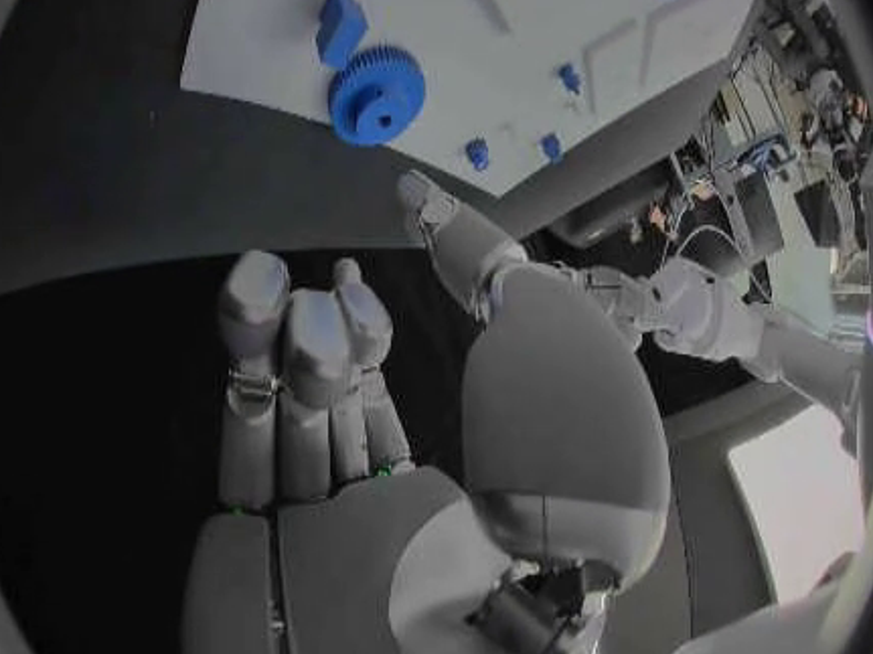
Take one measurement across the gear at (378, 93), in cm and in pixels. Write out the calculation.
Actual size ≈ 5.7 cm
Opposite edges: (337, 135), (413, 59)
Size in pixels = √((413 - 337)² + (135 - 59)²) = 107 px
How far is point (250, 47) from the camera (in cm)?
8.9
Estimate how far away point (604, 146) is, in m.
0.344
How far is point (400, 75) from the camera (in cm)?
12.8
